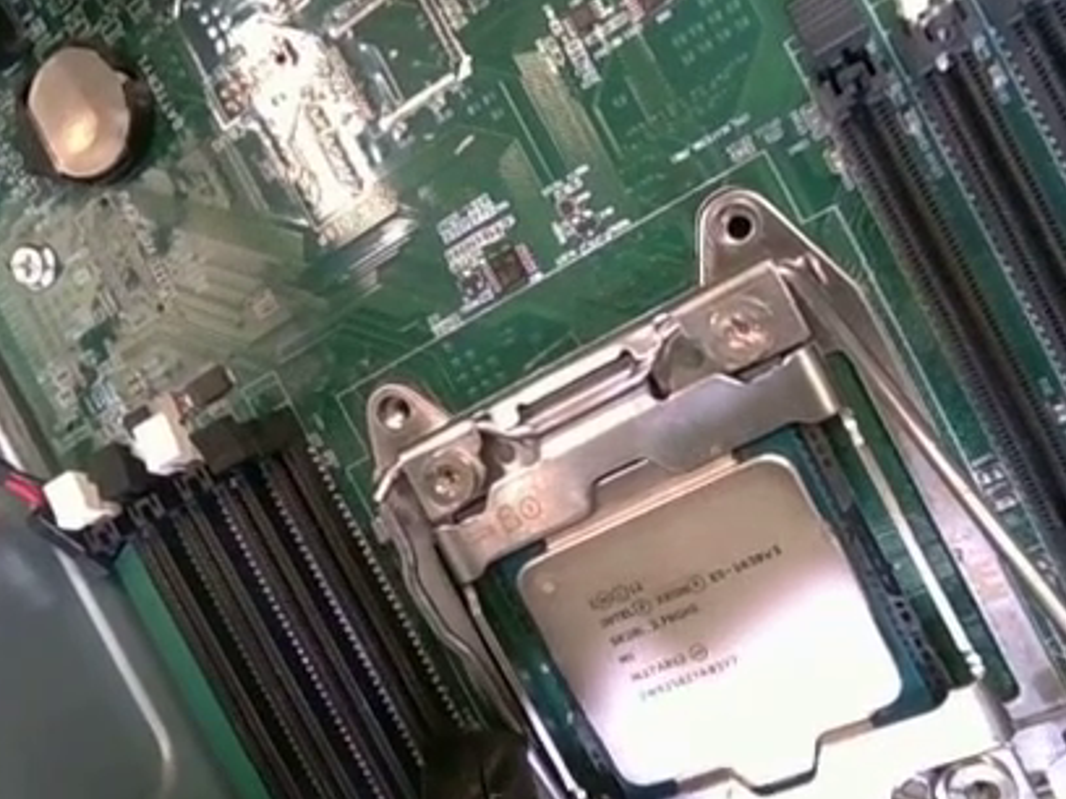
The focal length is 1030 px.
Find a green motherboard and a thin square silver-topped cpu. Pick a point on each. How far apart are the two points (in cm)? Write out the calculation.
Green motherboard: pixel (458, 110), depth ≈ 14.7 cm
Thin square silver-topped cpu: pixel (706, 627), depth ≈ 14.2 cm
Offset across the image ≈ 8.1 cm
Depth offset = 14.7 - 14.2 = 0.5 cm
Total distance = sqrt(offset across the image^2 + depth offset^2) = sqrt(8.1^2 + 0.5^2) = 8.1 cm
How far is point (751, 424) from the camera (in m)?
0.135
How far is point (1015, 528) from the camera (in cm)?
13.1
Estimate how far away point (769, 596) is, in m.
0.139
